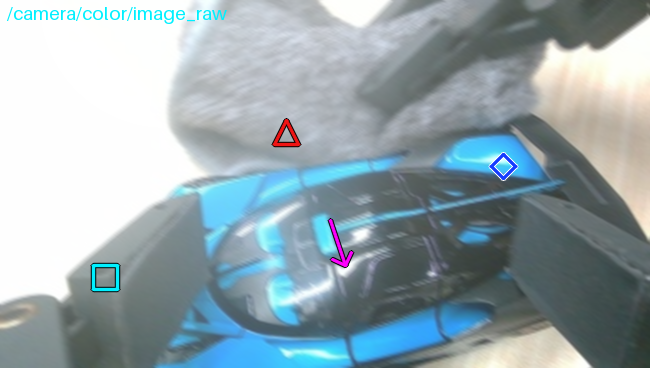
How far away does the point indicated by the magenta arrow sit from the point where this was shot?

Approximately 9.4cm

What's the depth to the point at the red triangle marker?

Approximately 12.8cm

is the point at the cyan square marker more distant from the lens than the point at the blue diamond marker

No

